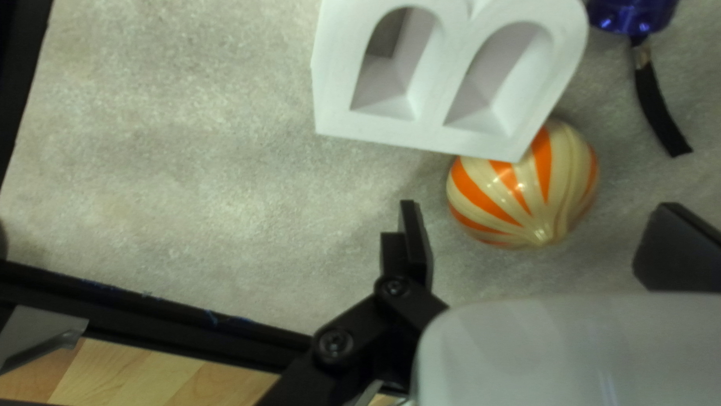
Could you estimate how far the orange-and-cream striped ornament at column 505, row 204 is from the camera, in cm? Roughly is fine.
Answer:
14 centimeters
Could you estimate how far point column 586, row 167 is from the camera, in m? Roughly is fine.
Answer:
0.14 meters
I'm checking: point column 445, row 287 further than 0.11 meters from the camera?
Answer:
yes
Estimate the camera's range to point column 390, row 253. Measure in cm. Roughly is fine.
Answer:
13 centimeters
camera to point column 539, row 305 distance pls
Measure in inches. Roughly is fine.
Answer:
3 inches
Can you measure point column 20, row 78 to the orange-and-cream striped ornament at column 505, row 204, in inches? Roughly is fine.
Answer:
6 inches
